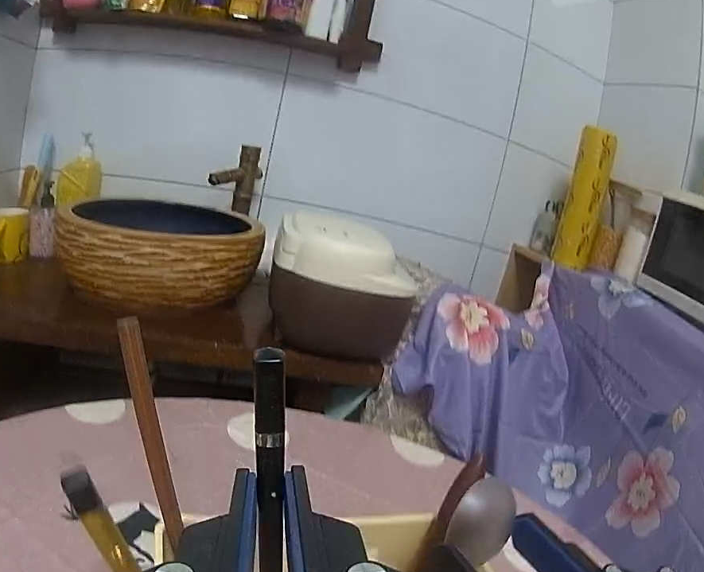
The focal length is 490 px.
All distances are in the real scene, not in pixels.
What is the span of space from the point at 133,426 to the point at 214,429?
0.290ft

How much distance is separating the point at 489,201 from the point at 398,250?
0.288m

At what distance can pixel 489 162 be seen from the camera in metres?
1.233

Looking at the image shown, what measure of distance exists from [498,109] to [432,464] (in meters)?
0.988

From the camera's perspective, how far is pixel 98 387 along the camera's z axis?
0.914m

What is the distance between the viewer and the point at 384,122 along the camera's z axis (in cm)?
113.6

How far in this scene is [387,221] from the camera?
1.213m

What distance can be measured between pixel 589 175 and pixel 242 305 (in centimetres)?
86.7

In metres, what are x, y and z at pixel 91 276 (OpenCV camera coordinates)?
(-0.400, -0.025, 0.683)

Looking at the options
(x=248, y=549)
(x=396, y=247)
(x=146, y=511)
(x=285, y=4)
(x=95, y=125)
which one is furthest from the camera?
(x=396, y=247)

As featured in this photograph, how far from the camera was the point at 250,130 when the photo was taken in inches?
41.82

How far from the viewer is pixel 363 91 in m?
1.102

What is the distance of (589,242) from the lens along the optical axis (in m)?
1.110

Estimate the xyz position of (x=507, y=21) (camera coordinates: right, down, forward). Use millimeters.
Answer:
(436, -711, 1126)

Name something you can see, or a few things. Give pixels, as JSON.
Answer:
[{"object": "black chopstick", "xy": [270, 429]}]

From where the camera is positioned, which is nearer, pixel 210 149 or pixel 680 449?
pixel 680 449

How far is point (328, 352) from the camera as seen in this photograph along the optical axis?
75.0cm

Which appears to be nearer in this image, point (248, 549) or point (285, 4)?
point (248, 549)
